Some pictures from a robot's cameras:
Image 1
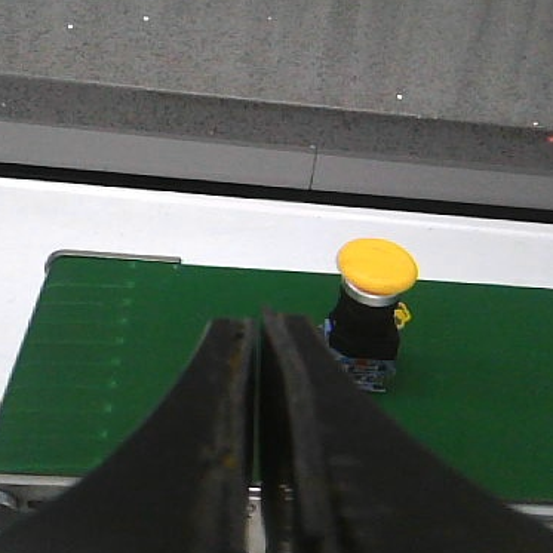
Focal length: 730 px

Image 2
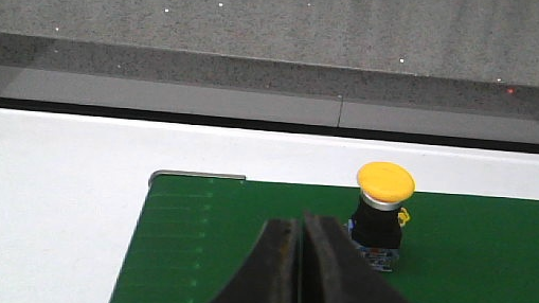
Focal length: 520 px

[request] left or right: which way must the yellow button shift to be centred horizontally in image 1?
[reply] Left
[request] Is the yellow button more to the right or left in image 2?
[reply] Right
